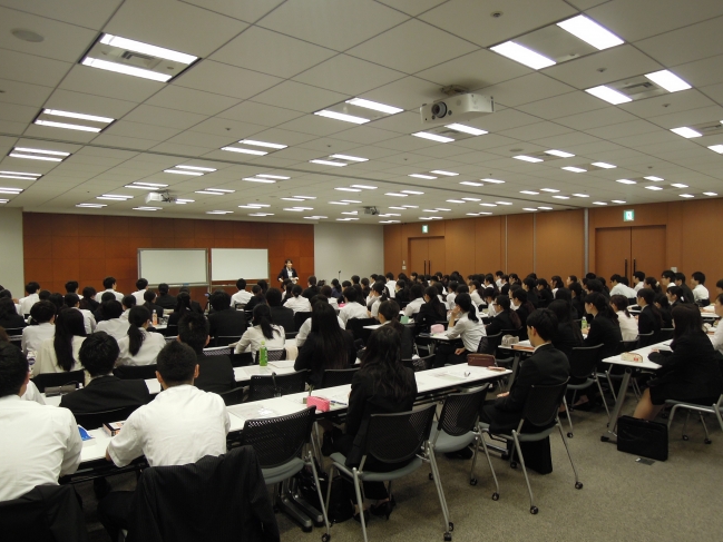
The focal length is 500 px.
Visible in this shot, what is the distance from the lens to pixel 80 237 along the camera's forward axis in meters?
15.2

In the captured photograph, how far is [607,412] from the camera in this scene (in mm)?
5394

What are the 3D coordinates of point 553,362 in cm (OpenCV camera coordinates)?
(141, 67, 368)

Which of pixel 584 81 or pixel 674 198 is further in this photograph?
pixel 674 198

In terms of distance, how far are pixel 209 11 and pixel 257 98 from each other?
5.74 feet

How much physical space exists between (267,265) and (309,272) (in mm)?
1931

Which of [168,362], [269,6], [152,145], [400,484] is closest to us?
[168,362]

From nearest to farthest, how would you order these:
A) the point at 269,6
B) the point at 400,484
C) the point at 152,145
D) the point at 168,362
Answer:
the point at 168,362 < the point at 269,6 < the point at 400,484 < the point at 152,145

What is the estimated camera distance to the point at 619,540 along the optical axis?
3.07 m

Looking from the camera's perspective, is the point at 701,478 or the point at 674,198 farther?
the point at 674,198

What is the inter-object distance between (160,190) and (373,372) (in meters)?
9.63

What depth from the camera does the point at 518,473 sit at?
161 inches

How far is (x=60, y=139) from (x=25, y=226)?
9.68 metres

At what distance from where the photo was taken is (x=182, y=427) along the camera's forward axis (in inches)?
88.2

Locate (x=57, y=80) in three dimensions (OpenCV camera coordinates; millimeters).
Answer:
(-2660, -1666, 4384)

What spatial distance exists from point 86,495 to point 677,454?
4.91 metres

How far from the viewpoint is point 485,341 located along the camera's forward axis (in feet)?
19.9

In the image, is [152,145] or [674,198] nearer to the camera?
[152,145]

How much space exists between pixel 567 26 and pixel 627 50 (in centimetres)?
75

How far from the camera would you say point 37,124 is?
18.8ft

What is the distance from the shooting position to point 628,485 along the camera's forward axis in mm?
3834

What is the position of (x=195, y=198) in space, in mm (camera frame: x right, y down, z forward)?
(-4208, -1836, 12706)

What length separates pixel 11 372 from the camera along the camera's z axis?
6.90ft
